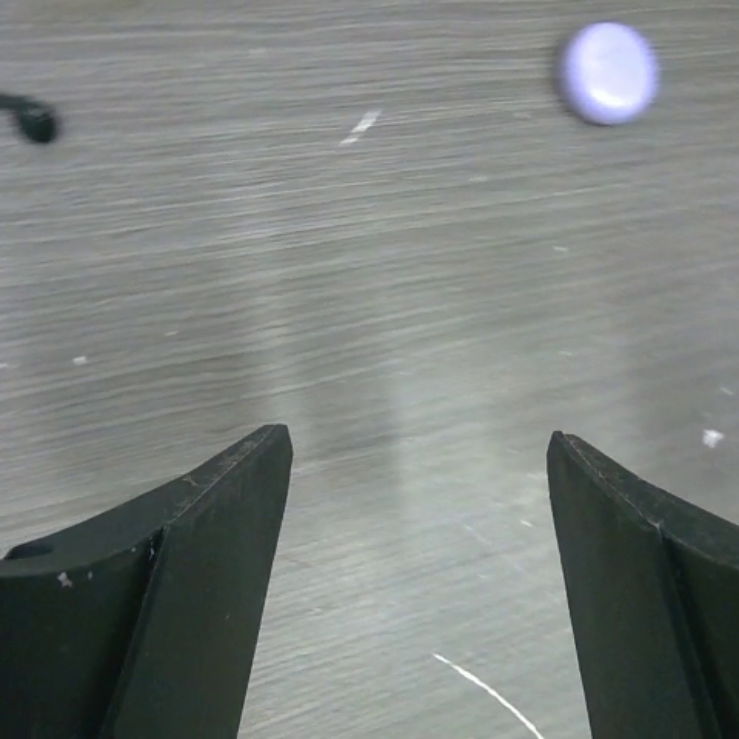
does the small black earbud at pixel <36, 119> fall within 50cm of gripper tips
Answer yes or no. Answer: yes
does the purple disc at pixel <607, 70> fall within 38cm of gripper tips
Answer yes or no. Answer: yes
